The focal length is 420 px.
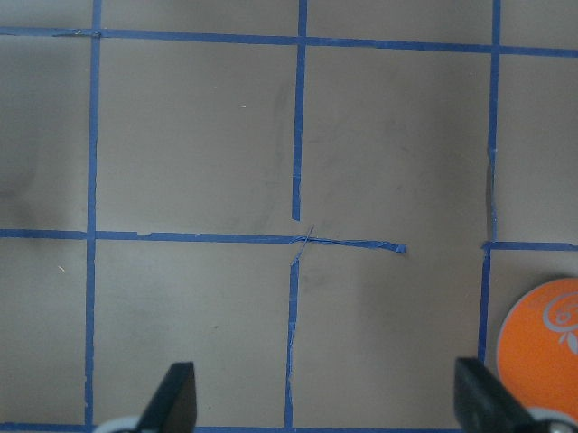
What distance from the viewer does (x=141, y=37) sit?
493mm

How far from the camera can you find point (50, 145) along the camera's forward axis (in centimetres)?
49.4

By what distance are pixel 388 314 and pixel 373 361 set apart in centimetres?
6.1

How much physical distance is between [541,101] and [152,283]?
1.712 ft

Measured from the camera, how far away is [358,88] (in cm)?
50.2

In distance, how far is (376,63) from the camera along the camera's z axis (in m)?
0.502

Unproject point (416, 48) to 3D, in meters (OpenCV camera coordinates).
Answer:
(0.152, -0.204, 0.503)

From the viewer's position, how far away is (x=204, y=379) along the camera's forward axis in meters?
0.510

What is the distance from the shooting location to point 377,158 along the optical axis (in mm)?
506

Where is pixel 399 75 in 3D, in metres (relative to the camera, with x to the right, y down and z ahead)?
(0.132, -0.172, 0.503)

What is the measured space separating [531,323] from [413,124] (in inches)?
10.35

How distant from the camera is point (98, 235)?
50.0 cm

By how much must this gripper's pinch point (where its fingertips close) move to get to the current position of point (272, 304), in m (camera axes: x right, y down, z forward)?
(-0.034, 0.047, 0.349)

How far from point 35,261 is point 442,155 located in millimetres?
504

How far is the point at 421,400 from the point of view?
51.9 centimetres

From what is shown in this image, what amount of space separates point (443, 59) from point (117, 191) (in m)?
0.422

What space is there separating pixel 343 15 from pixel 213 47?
6.26 inches

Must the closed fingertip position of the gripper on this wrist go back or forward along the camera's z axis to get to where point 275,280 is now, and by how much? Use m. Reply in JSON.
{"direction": "forward", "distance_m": 0.348}

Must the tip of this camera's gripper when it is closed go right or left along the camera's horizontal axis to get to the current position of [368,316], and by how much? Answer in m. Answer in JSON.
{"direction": "right", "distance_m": 0.084}

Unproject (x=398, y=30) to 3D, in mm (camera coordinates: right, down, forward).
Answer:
(130, -225, 501)

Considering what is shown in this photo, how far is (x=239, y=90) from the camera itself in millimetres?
498

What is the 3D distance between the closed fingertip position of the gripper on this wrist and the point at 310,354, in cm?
36.9
